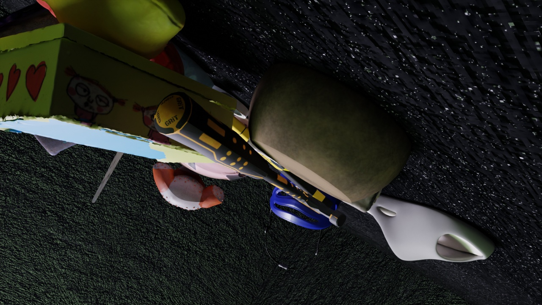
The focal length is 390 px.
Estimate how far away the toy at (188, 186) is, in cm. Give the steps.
Edges: (152, 167), (222, 202)
True size ≈ 17.4 cm
Size in pixels = √((222 - 152)² + (202 - 167)²) = 78 px
Depth = focal length × true size / size in pixels = 390 × 17.4 / 78 = 87.0 cm
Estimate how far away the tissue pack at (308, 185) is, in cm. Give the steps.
Edges: (248, 143), (379, 196)
True size ≈ 18.9 cm
Size in pixels = √((379 - 248)² + (196 - 143)²) = 141 px
Depth = focal length × true size / size in pixels = 390 × 18.9 / 141 = 52.3 cm
